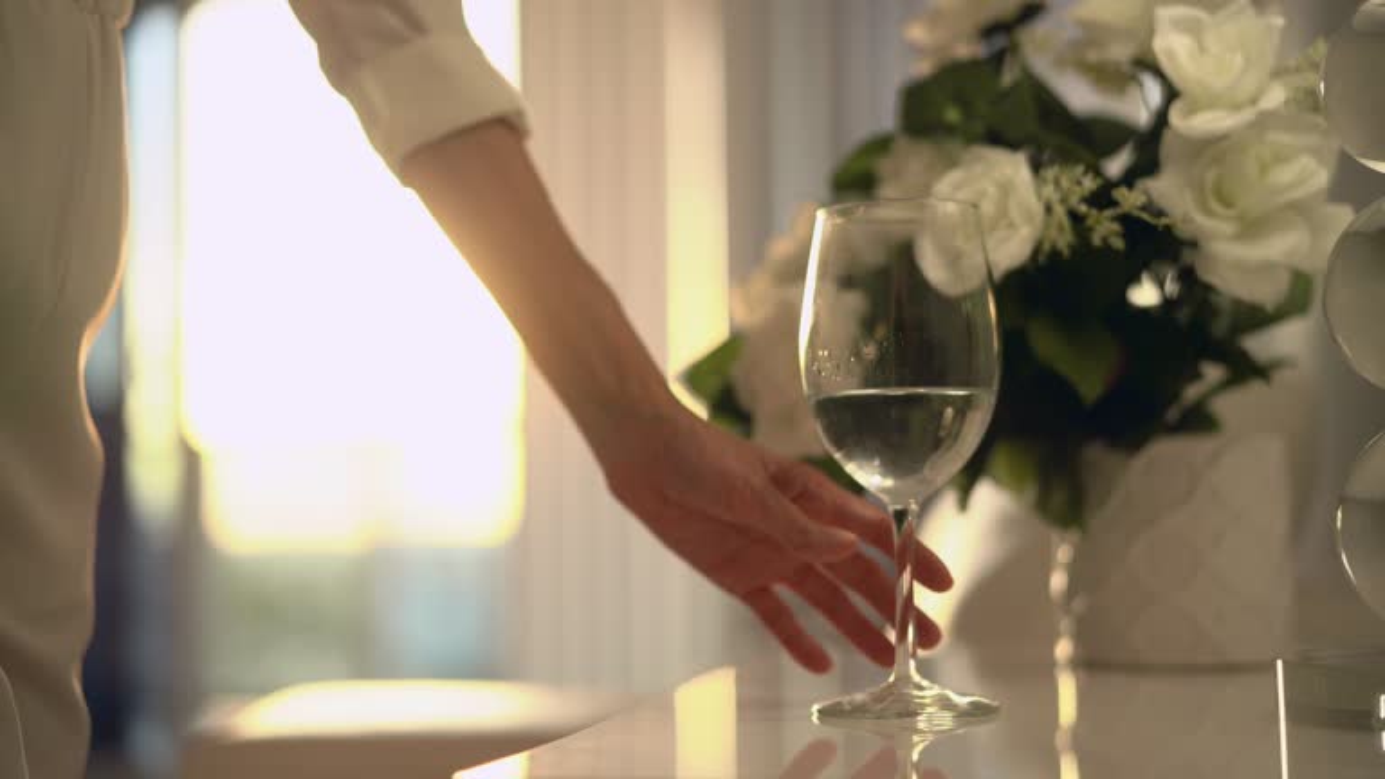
- Camera distance of the rolled-up cuff seen at (428, 94), in centimetres?
- The rolled-up cuff seen at (428, 94) is at a depth of 122.8 cm.
- For the white rose seen at (1254, 204) and the wine glass seen at (900, 395), whose distance to the camera is larger?
- Checking the white rose seen at (1254, 204) against the wine glass seen at (900, 395), the farther from the camera turns out to be the white rose.
- Find the distance between the white vase seen at (1183, 549) and the camera. (in centimetres)
- The estimated depth of the white vase seen at (1183, 549) from the camera is 122.5 cm.
- What's the range from the camera to the surface at (880, 350), in centimetres?
- The camera sees the surface at (880, 350) at a depth of 99.8 cm.
- distance from camera to the surface at (29, 17), in centimetres?
- The z-distance from the camera to the surface at (29, 17) is 116.9 cm.
- Range to the surface at (1173, 424), in centimetres?
- The z-distance from the camera to the surface at (1173, 424) is 127.7 cm.
- How far is the rolled-up cuff seen at (428, 94) located from the white vase seen at (1183, 549), in centimetres?
- Going straight from the rolled-up cuff seen at (428, 94) to the white vase seen at (1183, 549) covers 44.5 cm.
